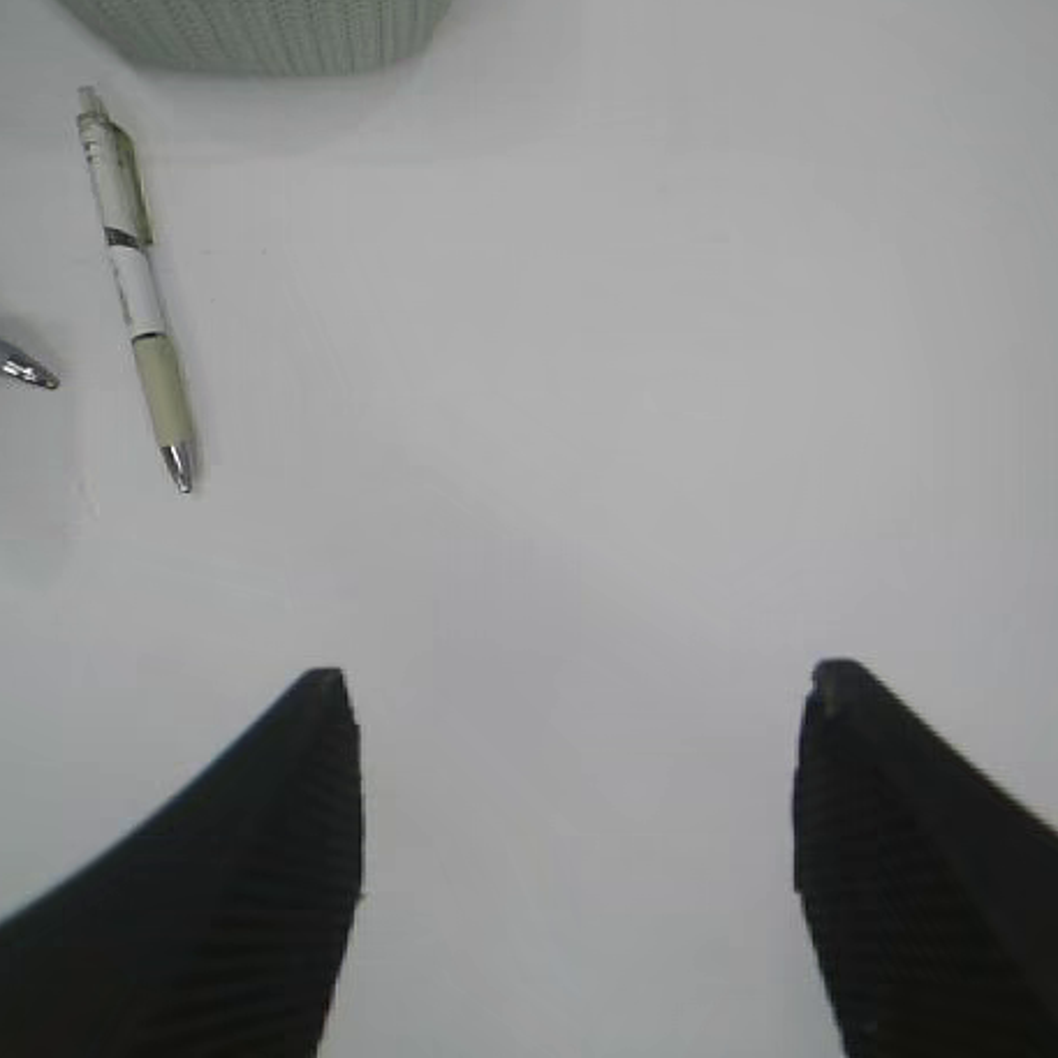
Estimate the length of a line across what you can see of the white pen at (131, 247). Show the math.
True size ≈ 15.0 cm
Opposite edges: (94, 90), (189, 489)
Size in pixels = √((189 − 94)² + (489 − 90)²) = 410 px
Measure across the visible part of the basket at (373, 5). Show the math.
True size ≈ 11.9 cm
Opposite edges: (75, 11), (443, 11)
Size in pixels = 443 − 75 = 368 px
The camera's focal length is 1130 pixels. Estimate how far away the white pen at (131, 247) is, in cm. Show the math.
Distance from the camera = focal length × true size ÷ size in pixels = 1130 × 15.0 ÷ 410 = 41.3 cm
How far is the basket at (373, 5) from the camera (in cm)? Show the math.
Distance from the camera = focal length × true size ÷ size in pixels = 1130 × 11.9 ÷ 368 = 36.5 cm
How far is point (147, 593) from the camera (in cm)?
38.7
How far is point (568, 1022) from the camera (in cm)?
38.0
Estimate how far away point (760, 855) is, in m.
0.396
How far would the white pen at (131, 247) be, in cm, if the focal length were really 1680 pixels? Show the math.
Distance from the camera = focal length × true size ÷ size in pixels = 1680 × 15.0 ÷ 410 = 61.5 cm
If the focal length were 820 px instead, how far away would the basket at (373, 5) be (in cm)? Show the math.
Distance from the camera = focal length × true size ÷ size in pixels = 820 × 11.9 ÷ 368 = 26.5 cm
